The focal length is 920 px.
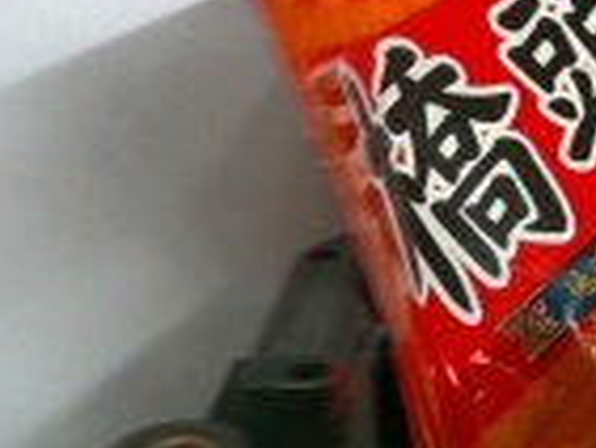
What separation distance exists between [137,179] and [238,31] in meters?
0.028

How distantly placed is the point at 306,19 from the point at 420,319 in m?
0.048

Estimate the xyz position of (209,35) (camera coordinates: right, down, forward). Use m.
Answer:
(-0.011, -0.025, 0.130)

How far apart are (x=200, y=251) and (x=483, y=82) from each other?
0.143 ft

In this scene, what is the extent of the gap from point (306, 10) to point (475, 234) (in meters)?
0.037

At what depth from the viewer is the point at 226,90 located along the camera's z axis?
126 mm

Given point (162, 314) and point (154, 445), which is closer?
point (154, 445)

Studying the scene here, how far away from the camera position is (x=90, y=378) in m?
0.104

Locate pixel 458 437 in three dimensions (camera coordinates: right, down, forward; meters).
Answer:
(0.016, 0.021, 0.090)

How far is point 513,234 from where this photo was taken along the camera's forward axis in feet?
0.371

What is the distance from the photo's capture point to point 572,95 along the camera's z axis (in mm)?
125

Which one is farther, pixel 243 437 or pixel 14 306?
pixel 14 306

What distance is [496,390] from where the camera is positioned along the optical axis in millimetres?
103

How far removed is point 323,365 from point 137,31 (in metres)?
0.069

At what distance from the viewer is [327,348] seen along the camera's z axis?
0.077 meters

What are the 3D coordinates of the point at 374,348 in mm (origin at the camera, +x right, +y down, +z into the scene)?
(7, 11, 83)

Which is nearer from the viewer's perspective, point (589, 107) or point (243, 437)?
point (243, 437)

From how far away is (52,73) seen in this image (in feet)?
0.401

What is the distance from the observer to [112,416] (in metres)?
0.102

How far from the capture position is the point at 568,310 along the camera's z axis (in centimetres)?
11.0

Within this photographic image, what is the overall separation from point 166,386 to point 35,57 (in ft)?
0.152
